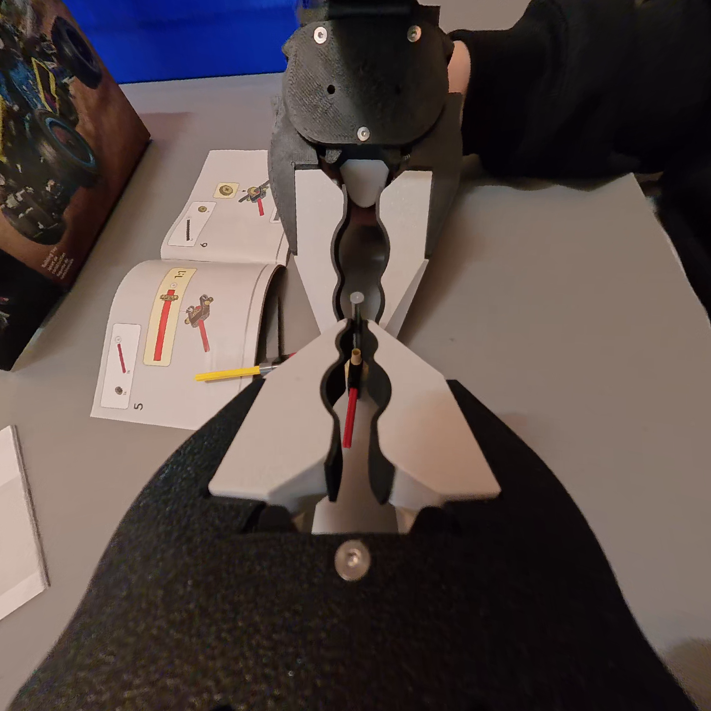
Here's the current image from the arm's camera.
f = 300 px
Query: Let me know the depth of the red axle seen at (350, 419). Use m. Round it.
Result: ~0.16 m
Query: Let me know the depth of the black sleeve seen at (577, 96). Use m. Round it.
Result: ~0.20 m
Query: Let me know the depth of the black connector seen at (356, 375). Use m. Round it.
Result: ~0.15 m
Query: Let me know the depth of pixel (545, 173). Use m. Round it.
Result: ~0.24 m
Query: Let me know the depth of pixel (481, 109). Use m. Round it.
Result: ~0.21 m
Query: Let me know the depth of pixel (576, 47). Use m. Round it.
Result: ~0.18 m
